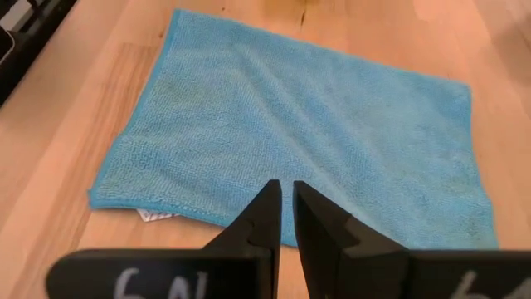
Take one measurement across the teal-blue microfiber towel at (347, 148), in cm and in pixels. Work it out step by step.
Physical size ≈ 29.3 cm
Edges: (135, 108), (477, 173)
Apparent size = √((477 - 135)² + (173 - 108)²) = 348 px
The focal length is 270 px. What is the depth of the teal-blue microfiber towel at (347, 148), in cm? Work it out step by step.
Depth = focal length × physical size / apparent size = 270 × 29.3 / 348 = 22.7 cm
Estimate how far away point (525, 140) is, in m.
0.255
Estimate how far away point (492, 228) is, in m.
0.206
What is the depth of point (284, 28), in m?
0.286
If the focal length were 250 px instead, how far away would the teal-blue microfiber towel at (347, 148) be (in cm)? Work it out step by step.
Depth = focal length × physical size / apparent size = 250 × 29.3 / 348 = 21.0 cm
